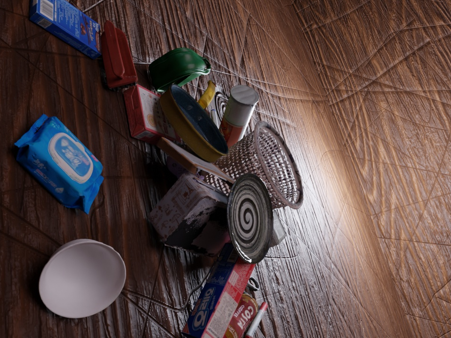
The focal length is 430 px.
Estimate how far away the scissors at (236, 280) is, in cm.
102.9
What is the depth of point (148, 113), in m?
0.937
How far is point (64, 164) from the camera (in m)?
0.661
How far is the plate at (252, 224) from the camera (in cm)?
84.8
